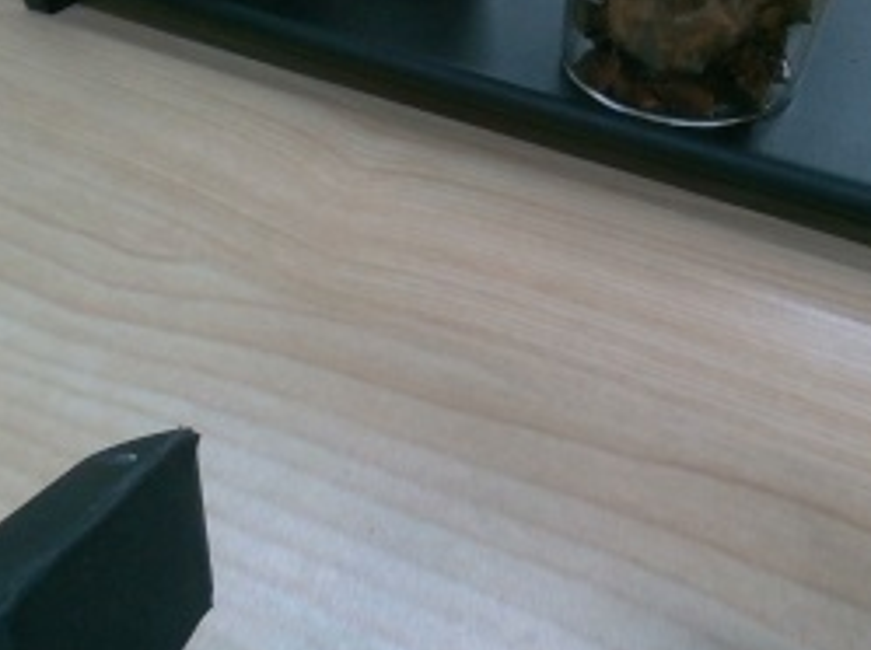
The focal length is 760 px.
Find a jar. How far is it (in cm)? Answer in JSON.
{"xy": [683, 54], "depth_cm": 17.5}
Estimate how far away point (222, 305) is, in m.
0.157
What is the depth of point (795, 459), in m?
0.137
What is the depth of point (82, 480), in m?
0.074
